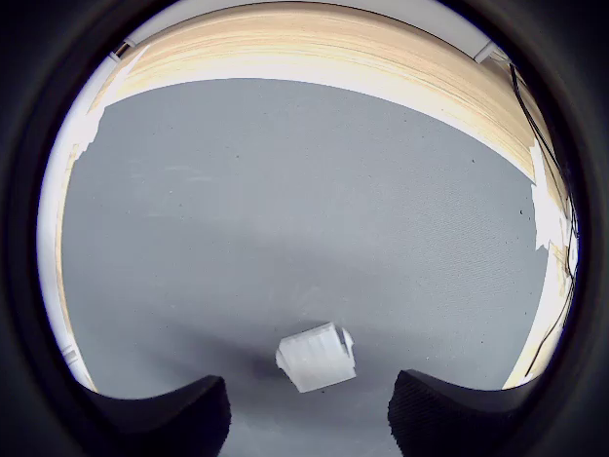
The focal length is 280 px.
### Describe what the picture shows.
A round, wide-angle view looks down on a grey surface with light wood-coloured edges, where a small white object lies near two dark gripper fingers.

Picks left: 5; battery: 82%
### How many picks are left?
There are 5 picks left.

### depth of the dark grey mat @ (285, 210)
(Unit: cm) A rough figure will do.
11

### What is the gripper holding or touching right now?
Nothing.

### Guess how far the point at (302, 155) is from the lens. (Unit: cm) A rough figure will do.
11

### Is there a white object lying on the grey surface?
Yes, there is.

### Has the point @ (318, 356) got more than 7.1 cm of space between it and the camera?
Yes

### the depth at the point at (157, 95)? (Unit: cm) A rough figure will do.
11

